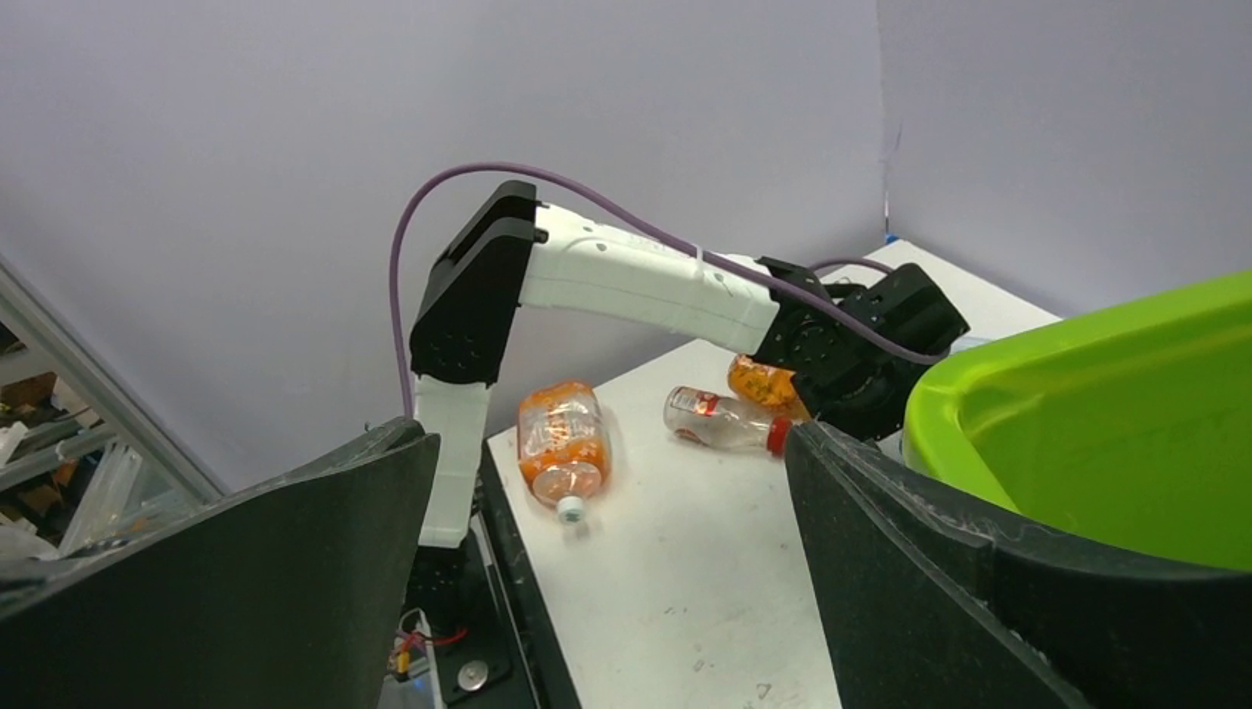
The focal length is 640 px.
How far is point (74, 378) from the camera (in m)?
0.665
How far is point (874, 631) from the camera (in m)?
0.100
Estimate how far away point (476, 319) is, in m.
0.422
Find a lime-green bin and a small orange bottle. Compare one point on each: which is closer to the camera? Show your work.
Lime-green bin: at (1079, 421), depth ≈ 26.3 cm
Small orange bottle: at (563, 436), depth ≈ 75.2 cm
Comparison: 26.3 < 75.2
Closer: lime-green bin
